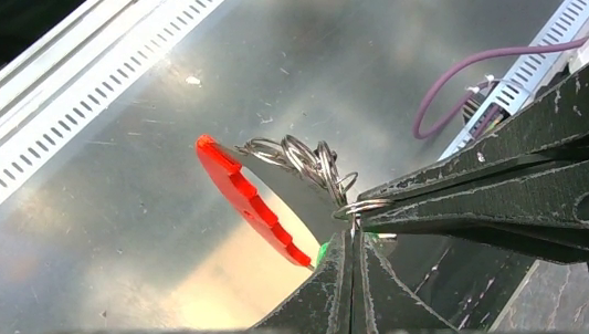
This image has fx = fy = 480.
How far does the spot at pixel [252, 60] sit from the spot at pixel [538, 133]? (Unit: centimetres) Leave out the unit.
50.5
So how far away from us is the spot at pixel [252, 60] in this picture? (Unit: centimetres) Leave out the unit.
59.4
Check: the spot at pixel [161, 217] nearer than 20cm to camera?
no
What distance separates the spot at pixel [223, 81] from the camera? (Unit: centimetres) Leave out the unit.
58.7
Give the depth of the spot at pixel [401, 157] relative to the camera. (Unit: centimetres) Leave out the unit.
54.0
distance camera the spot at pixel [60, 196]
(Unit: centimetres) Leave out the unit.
55.1
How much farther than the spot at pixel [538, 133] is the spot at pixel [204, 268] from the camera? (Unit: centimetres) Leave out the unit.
39.6
